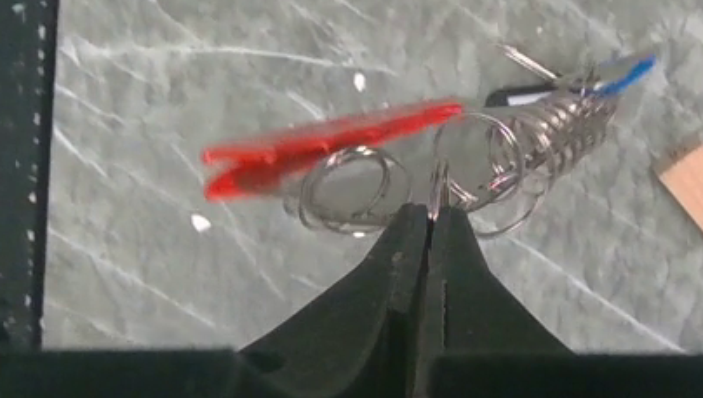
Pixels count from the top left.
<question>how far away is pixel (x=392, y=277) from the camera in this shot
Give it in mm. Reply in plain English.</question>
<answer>Pixel (x=392, y=277) has a depth from the camera of 103 millimeters.</answer>
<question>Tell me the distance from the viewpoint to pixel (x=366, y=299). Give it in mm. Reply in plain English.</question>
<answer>In camera coordinates, pixel (x=366, y=299) has a depth of 95 millimeters.</answer>
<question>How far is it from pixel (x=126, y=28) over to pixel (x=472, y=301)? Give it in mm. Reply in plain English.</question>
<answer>As the crow flies, pixel (x=126, y=28) to pixel (x=472, y=301) is 285 millimeters.</answer>
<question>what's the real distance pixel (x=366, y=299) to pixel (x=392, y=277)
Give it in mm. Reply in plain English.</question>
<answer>The segment joining pixel (x=366, y=299) and pixel (x=392, y=277) has a length of 9 millimeters.</answer>
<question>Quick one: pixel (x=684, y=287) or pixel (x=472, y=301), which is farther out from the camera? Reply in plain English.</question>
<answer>In terms of distance to the camera, between pixel (x=472, y=301) and pixel (x=684, y=287) the larger belongs to pixel (x=684, y=287).</answer>
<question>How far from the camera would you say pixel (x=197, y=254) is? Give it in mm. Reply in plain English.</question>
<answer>The distance between the lens and pixel (x=197, y=254) is 386 millimeters.</answer>
